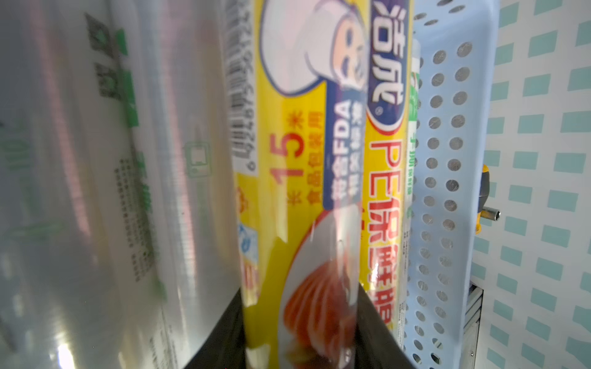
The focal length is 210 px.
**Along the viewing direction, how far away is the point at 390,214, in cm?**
10.6 centimeters

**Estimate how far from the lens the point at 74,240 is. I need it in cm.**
6.7 centimeters

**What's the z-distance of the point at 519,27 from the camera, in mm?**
360 millimeters

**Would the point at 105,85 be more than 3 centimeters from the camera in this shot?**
yes

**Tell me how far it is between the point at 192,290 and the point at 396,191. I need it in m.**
0.106 meters

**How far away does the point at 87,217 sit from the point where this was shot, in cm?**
6.7 centimeters

